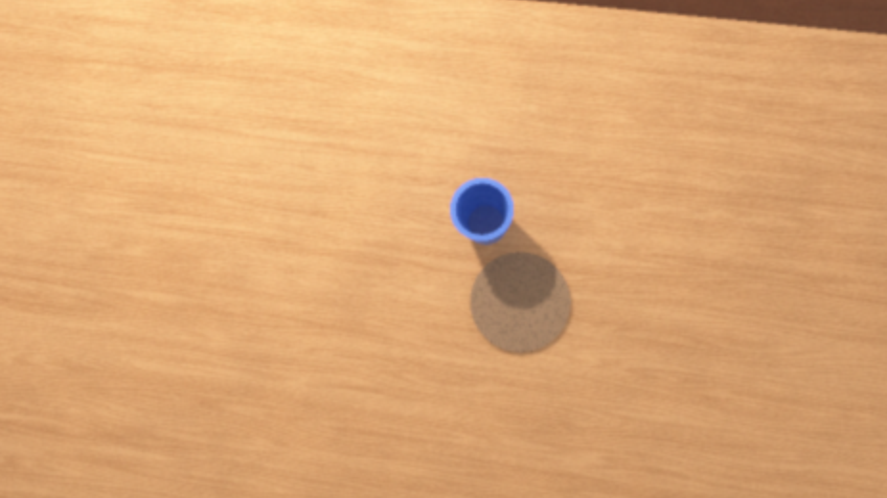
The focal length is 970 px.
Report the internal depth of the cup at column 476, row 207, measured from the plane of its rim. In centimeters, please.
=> 7
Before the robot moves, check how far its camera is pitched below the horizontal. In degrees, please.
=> 80
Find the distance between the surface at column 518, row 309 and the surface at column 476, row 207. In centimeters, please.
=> 11
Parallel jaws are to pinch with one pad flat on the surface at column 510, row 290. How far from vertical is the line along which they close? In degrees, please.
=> 0
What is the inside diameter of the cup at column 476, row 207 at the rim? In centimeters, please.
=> 5
